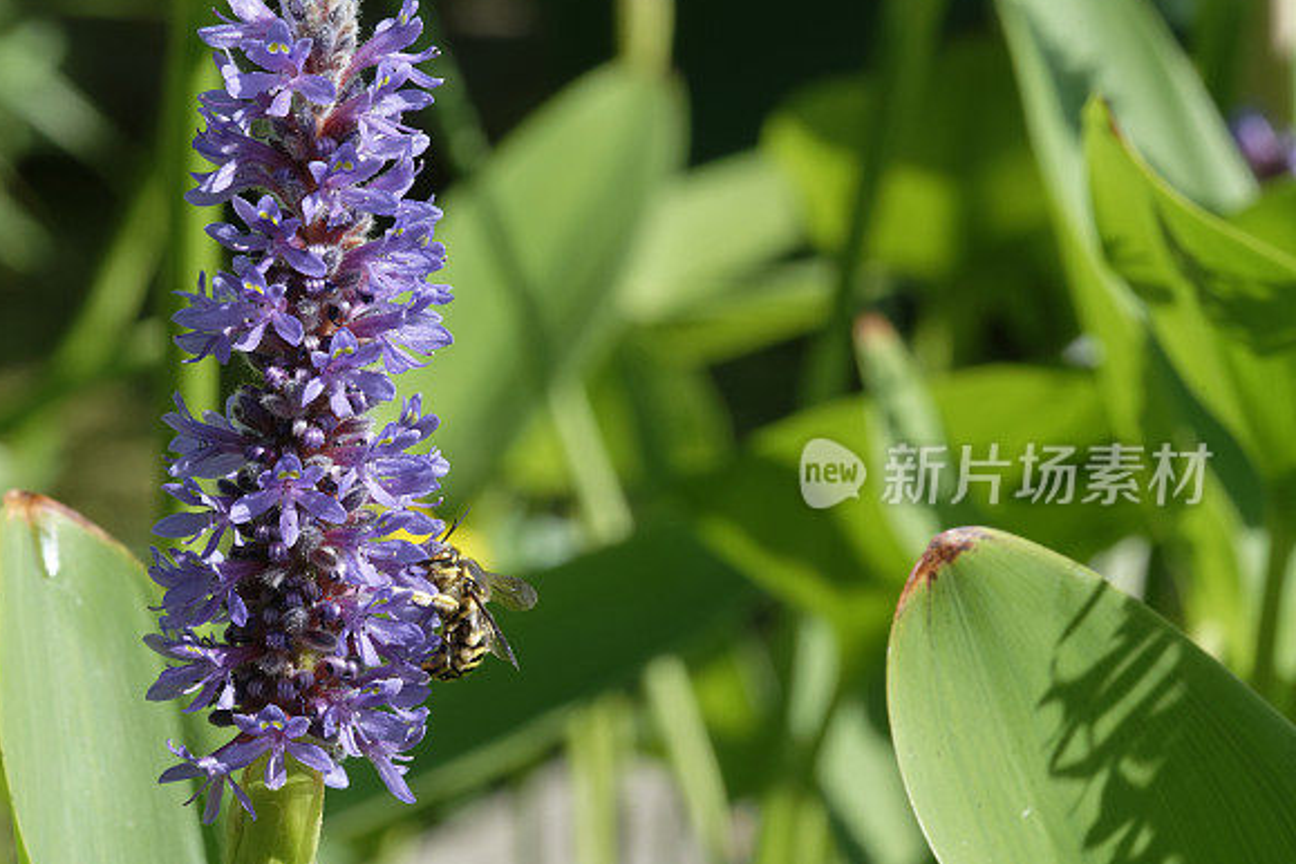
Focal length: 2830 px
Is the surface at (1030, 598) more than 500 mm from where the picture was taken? No
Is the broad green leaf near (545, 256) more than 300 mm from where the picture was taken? Yes
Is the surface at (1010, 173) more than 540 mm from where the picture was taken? No
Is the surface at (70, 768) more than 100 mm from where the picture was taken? Yes
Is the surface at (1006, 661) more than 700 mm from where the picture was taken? No
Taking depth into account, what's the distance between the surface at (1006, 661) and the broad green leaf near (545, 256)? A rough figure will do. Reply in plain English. The surface at (1006, 661) and the broad green leaf near (545, 256) are 6 in apart.
